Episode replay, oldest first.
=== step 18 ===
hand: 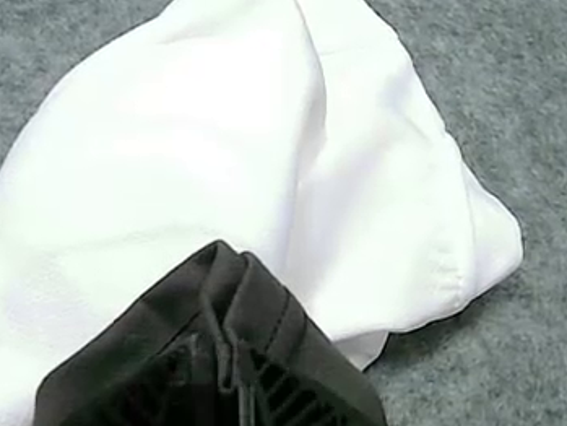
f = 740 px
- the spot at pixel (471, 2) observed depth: 30.7 cm
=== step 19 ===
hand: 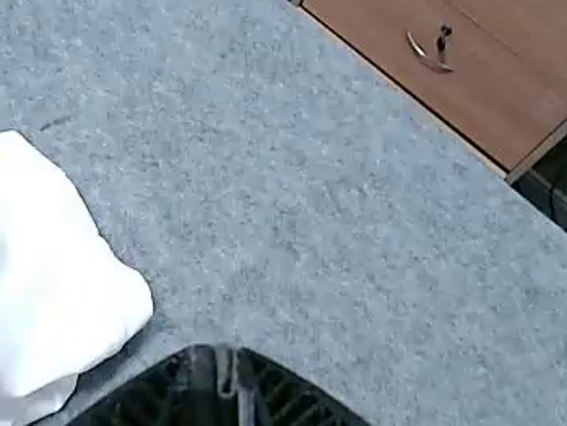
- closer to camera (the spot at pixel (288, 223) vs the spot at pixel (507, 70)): the spot at pixel (288, 223)
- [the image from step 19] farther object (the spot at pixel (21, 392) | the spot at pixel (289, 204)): the spot at pixel (289, 204)
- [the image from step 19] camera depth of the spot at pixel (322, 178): 49.0 cm
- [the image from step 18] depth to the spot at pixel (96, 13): 27.4 cm
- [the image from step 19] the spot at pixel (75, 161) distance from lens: 44.8 cm
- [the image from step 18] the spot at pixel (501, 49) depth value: 29.7 cm
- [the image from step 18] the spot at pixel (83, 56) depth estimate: 26.4 cm
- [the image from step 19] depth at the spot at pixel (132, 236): 43.0 cm
